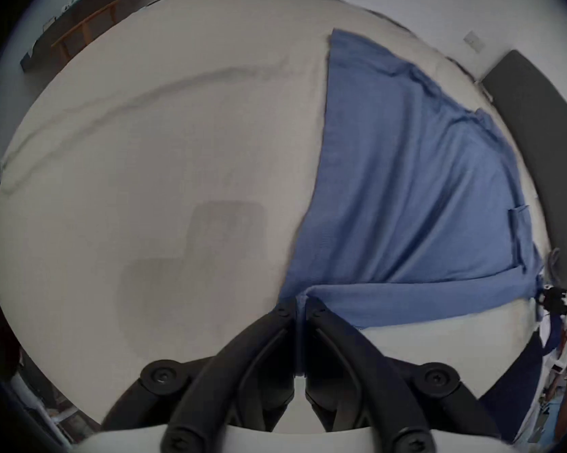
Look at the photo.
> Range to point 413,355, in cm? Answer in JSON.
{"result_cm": 15}
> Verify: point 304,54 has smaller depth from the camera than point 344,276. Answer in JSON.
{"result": false}
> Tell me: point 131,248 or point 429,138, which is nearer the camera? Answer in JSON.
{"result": "point 131,248"}
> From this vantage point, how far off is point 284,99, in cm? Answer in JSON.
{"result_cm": 17}
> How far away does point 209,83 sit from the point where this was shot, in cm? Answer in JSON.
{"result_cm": 16}
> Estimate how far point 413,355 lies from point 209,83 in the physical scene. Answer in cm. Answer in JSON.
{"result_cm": 37}
